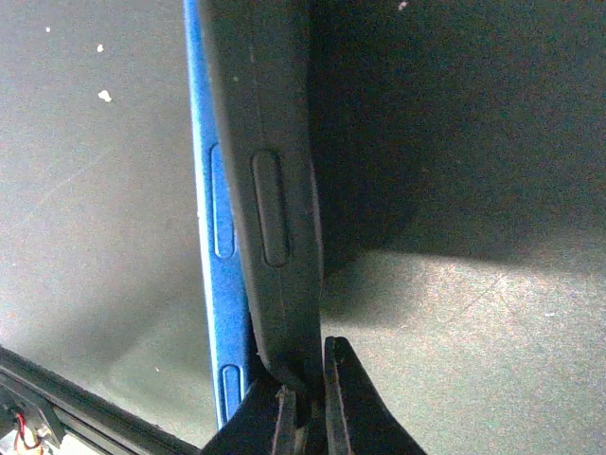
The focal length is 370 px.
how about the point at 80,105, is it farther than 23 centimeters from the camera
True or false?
False.

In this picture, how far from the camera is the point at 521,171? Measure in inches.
Around 3.4 inches.

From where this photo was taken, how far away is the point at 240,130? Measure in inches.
Around 1.8 inches.

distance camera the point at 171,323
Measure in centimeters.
Around 19.6 centimeters.

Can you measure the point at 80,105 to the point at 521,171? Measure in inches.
Around 6.7 inches.

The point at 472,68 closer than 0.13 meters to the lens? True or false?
True.

